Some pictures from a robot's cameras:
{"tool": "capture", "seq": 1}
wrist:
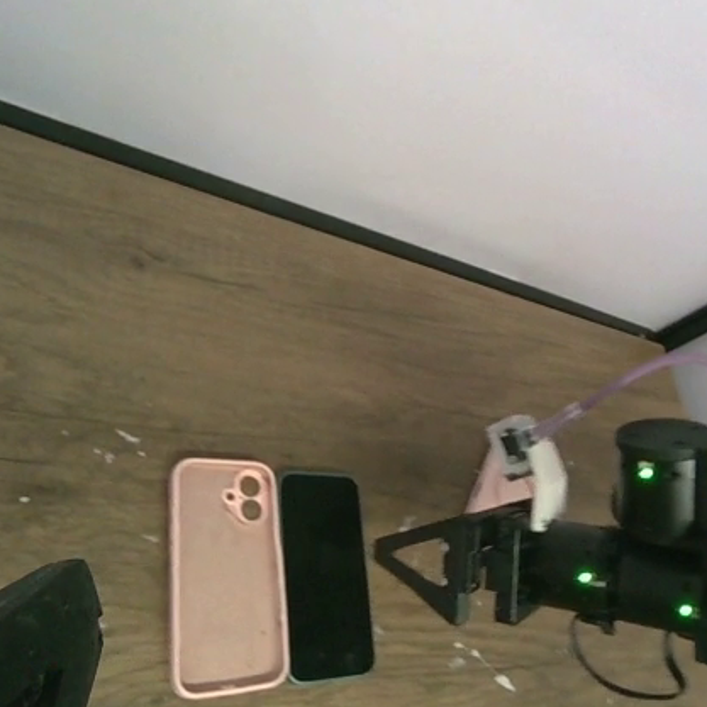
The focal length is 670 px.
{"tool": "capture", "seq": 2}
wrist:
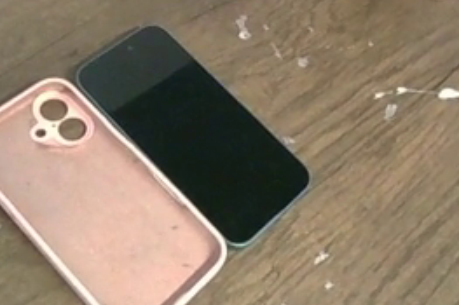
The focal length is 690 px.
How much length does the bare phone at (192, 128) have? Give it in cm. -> 14.8cm.
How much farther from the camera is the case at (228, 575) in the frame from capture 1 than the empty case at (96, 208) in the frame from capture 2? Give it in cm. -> 7.1cm.
